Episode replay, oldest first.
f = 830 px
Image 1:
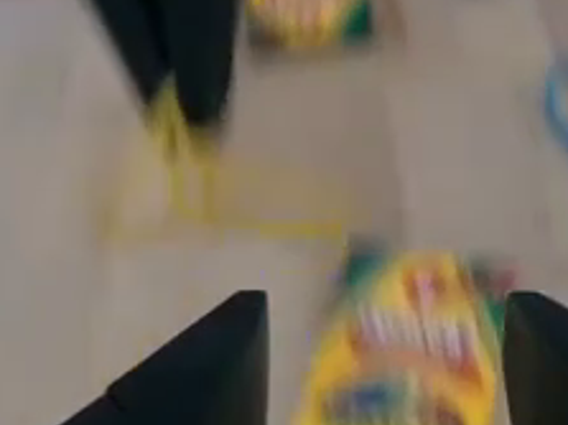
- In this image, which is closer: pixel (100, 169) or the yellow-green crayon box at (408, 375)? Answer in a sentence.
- The yellow-green crayon box at (408, 375) is the nearer one.
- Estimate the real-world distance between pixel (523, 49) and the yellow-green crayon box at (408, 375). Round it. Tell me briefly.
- Close to 22 cm.
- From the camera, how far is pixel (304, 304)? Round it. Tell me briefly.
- Roughly 36 cm from the viewpoint.
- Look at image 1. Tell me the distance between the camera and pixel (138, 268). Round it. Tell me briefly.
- Looks like 39 cm.
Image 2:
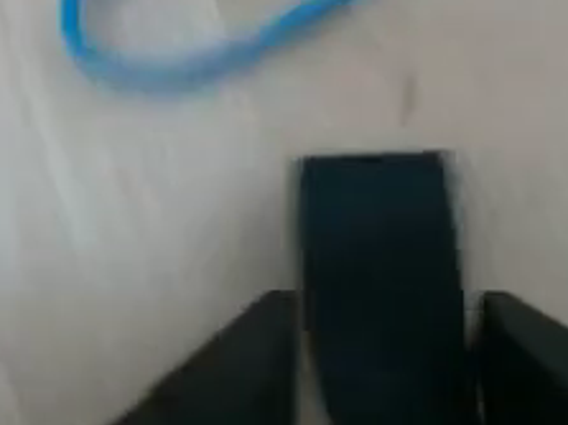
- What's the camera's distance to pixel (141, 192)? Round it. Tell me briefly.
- About 12 cm from the camera.
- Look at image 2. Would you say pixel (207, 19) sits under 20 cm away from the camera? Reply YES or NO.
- YES
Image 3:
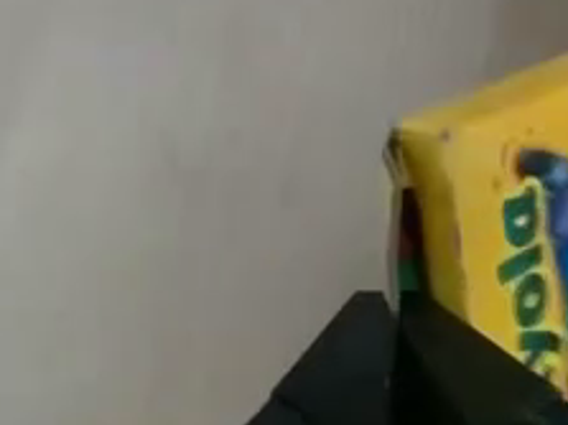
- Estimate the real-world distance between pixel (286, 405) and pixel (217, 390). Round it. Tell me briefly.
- Somewhere around 9 cm.
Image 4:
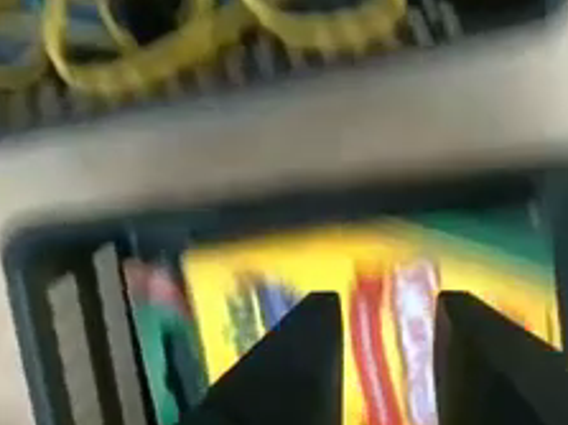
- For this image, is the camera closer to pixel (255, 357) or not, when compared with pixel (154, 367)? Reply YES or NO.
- YES
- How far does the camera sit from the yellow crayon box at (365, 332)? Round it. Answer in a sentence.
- The yellow crayon box at (365, 332) sits about 22 cm away.
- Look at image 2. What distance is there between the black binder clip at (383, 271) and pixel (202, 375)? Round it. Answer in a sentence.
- It's about 3 cm.
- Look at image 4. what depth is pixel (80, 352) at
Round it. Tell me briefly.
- 20 cm.
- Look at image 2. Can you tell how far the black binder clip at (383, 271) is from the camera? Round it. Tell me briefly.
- Close to 10 cm.
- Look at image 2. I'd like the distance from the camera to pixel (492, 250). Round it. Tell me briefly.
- Roughly 11 cm.
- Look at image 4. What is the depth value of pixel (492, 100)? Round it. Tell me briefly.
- Looks like 22 cm.
